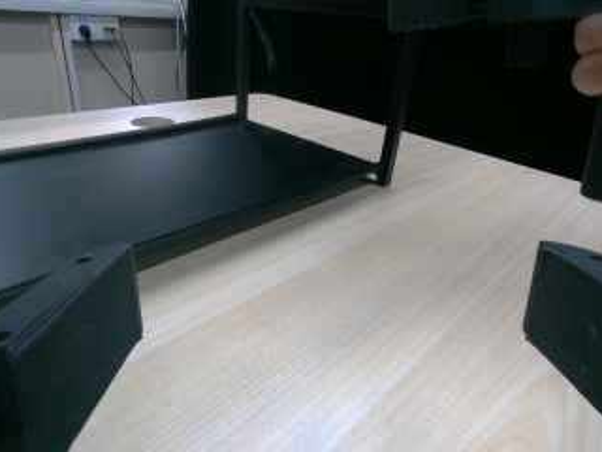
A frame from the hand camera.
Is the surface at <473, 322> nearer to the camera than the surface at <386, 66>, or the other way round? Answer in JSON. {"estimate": "surface at <473, 322>"}
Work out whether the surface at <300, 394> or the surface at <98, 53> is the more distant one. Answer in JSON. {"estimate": "surface at <98, 53>"}
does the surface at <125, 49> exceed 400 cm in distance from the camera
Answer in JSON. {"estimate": false}
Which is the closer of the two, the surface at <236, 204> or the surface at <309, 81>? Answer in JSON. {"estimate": "surface at <236, 204>"}
